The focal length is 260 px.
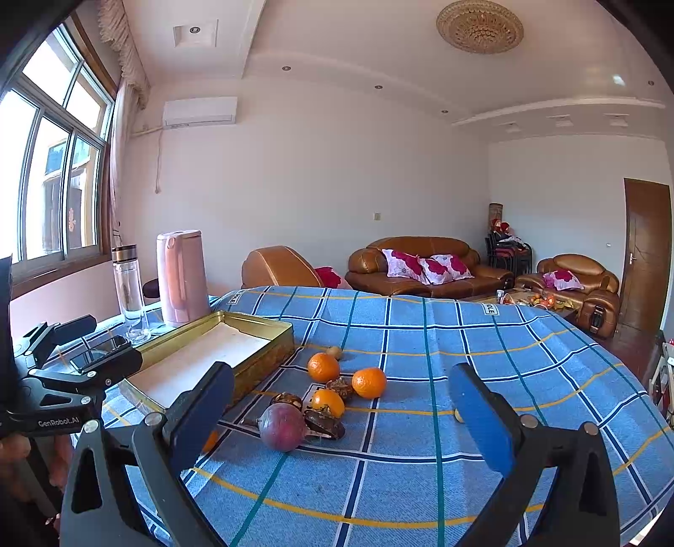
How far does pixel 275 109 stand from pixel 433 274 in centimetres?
251.6

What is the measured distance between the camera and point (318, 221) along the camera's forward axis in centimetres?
280.5

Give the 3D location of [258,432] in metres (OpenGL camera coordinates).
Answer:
(-0.094, -0.164, -0.253)

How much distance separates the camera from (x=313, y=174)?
266.2cm

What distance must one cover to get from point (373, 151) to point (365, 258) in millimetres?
1404

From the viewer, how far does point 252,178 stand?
2401mm

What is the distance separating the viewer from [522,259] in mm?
3236

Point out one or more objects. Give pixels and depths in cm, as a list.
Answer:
- purple fruit [281, 426]: 22.0 cm

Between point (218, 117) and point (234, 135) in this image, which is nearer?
point (218, 117)

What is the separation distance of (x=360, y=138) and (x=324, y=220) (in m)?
1.159

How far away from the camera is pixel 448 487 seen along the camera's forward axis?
0.171 metres

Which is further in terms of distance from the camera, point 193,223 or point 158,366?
point 193,223

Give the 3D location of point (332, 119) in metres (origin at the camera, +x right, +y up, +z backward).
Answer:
(-0.084, 2.009, -2.582)

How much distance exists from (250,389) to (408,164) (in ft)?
11.490

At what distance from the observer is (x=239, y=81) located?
1.994m

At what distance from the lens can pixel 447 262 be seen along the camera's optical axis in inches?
114.61

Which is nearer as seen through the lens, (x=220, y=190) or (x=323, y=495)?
(x=323, y=495)

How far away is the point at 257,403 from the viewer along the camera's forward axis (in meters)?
0.307
